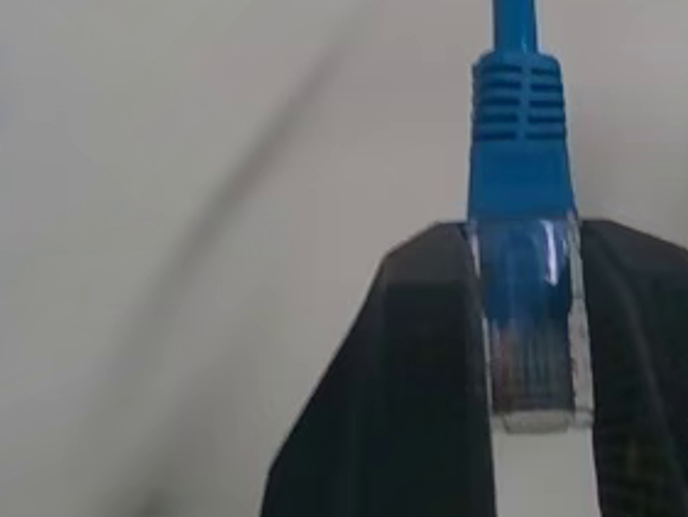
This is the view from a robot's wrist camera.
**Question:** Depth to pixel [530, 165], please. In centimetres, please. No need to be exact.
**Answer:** 10 cm

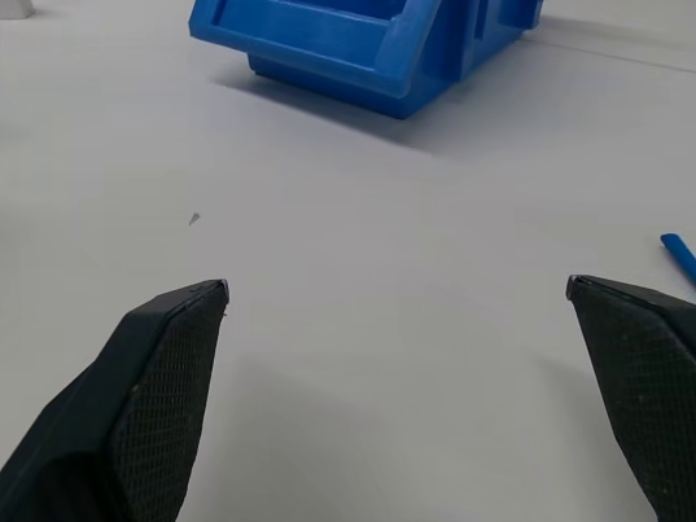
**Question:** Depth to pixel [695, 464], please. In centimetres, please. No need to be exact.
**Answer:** 7 cm

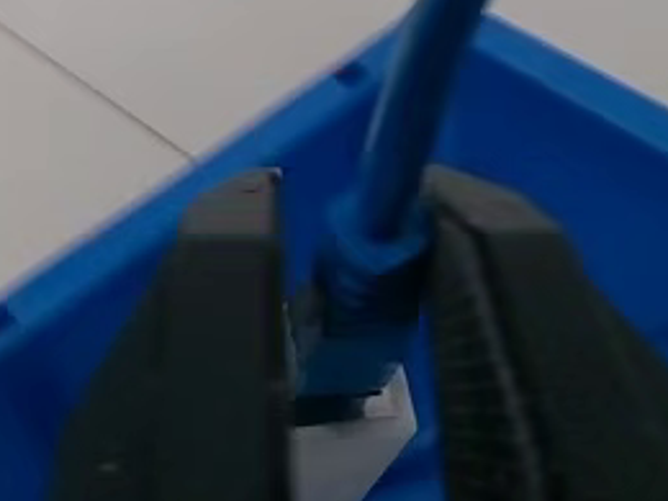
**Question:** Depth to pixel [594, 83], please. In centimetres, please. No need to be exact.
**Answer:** 20 cm

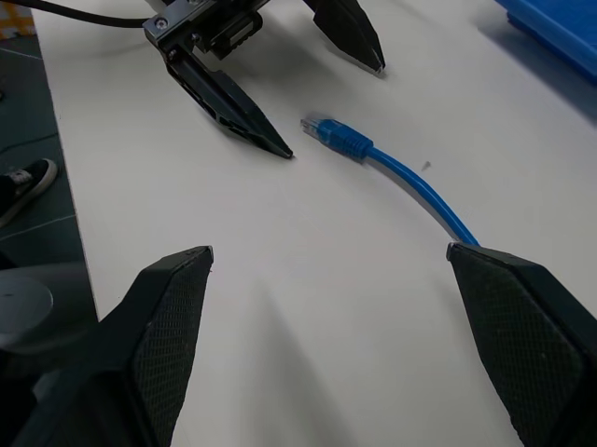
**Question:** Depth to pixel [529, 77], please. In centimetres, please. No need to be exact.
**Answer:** 20 cm

